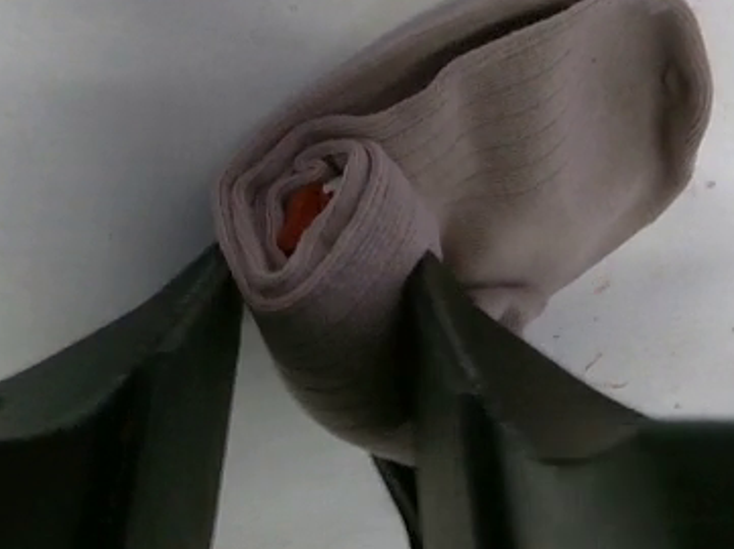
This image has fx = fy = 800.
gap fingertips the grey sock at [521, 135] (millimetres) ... 45
